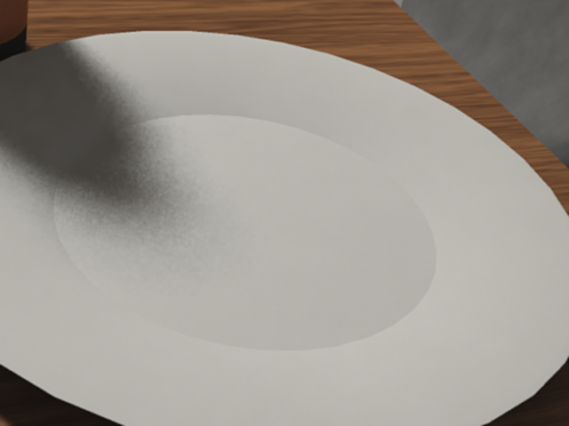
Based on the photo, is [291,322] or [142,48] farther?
[142,48]

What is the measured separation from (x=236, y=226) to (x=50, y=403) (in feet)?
0.323

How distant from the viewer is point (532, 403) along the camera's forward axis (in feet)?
1.033

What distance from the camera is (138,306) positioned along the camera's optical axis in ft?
1.019

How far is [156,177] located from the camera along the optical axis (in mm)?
368

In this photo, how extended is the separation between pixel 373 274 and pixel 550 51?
1337 millimetres

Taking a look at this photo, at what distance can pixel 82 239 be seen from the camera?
0.332 m

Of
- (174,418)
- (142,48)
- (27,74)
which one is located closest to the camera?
(174,418)

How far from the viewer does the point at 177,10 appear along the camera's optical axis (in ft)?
1.610

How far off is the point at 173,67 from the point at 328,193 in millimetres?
90

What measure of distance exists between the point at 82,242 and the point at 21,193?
0.029 meters

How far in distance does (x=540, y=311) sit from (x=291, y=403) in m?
0.097

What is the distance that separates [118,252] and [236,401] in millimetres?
77

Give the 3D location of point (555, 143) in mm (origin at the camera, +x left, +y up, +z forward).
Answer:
(-455, 117, 1732)

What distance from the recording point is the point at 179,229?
13.59 inches

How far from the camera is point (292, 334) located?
31.3cm

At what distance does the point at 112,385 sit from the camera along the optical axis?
27.0 cm

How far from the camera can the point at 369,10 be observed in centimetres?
53.2

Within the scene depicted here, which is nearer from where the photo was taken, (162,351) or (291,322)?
(162,351)

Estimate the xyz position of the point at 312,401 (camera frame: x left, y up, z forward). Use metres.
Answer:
(-0.008, -0.051, 0.281)

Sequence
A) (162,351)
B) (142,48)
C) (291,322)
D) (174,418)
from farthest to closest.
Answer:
(142,48) → (291,322) → (162,351) → (174,418)

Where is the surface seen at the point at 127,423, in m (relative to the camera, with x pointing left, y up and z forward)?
(0.039, -0.053, 0.259)

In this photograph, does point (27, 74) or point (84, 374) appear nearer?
point (84, 374)
